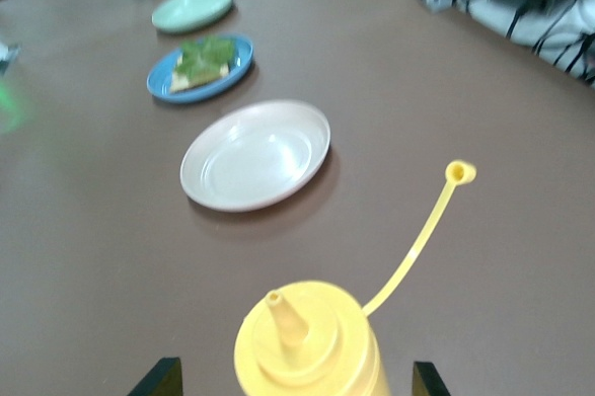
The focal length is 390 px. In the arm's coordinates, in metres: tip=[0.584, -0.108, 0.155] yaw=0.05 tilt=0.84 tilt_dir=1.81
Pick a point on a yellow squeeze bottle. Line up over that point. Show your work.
Yellow squeeze bottle: at (315, 372)
Spot straight below the gripper: (300, 370)
Offset right in the image ~ 0.010 m
Offset up in the image ~ -0.005 m
Image right, in the arm's axes = (cos(yaw), sin(yaw)) = (cos(0.05), sin(0.05)) = (0.999, 0.050)
Image up, in the arm's axes = (-sin(yaw), cos(yaw)) = (-0.050, 0.999)
Move = offset right * image right + offset up * image up = 0.010 * (0.999, 0.050) + (-0.005) * (-0.050, 0.999) = (0.010, -0.004) m
Target = tip + move = (0.584, -0.108) + (0.010, -0.004) = (0.594, -0.112) m
Distance to move = sqrt(0.010**2 + (-0.004)**2) = 0.011 m
Lined up already (within 0.02 m)? 0.011 < 0.02, so yes
